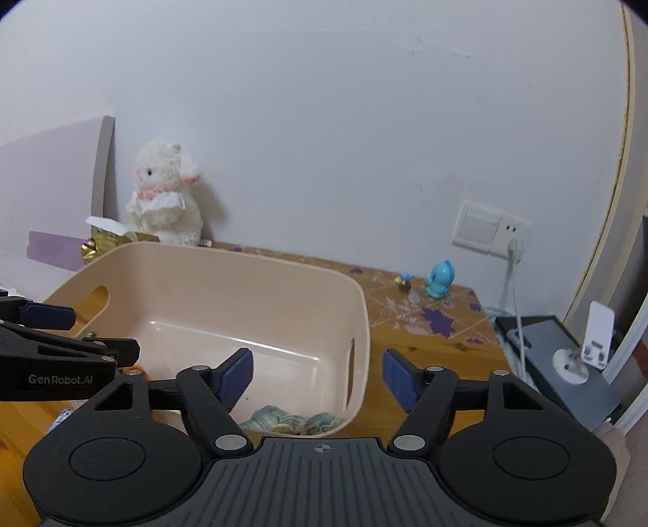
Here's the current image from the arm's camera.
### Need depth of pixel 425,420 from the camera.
6.6 cm.

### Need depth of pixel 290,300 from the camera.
33.7 cm.

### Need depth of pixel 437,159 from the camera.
49.1 cm.

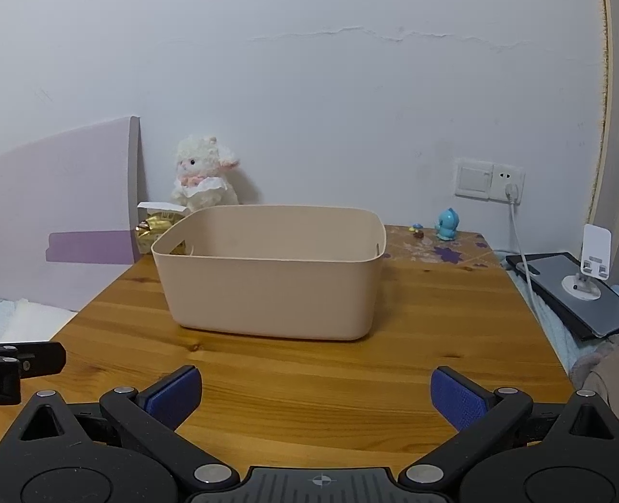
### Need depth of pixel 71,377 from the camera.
36.4 cm.

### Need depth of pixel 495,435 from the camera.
6.3 cm.

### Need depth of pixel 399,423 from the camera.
31.3 cm.

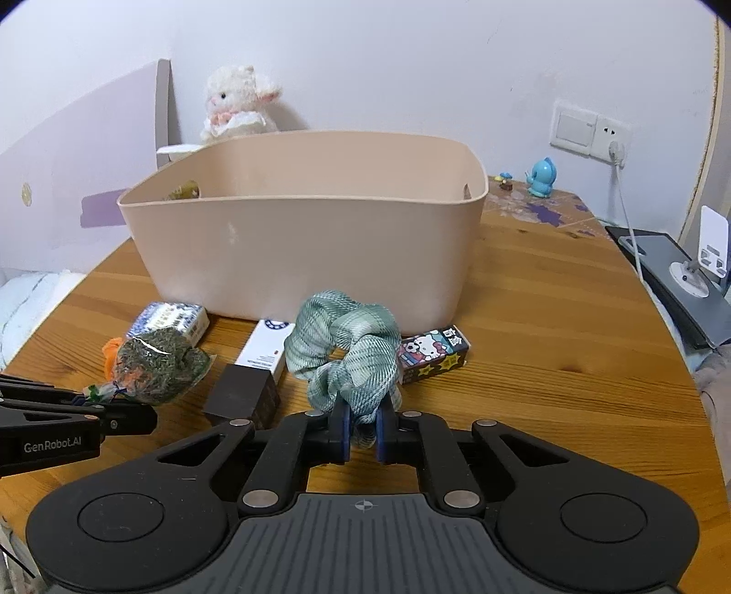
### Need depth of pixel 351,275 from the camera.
21.6 cm.

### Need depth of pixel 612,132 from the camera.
44.4 cm.

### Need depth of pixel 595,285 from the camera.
32.1 cm.

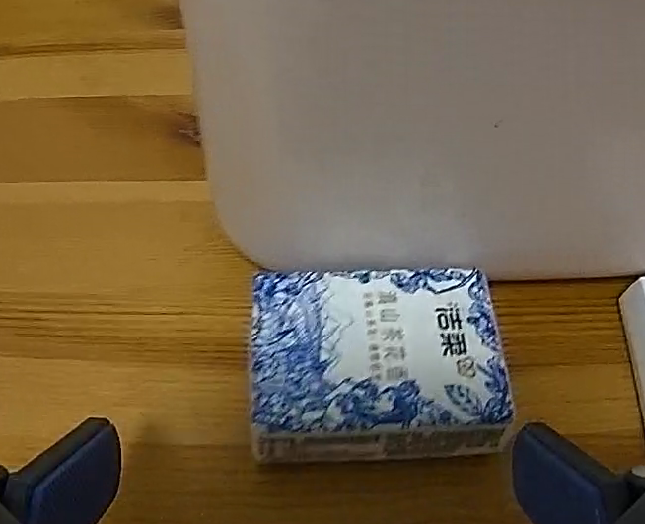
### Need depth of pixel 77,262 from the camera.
22.0 cm.

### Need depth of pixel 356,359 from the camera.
17.7 cm.

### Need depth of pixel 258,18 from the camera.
13.9 cm.

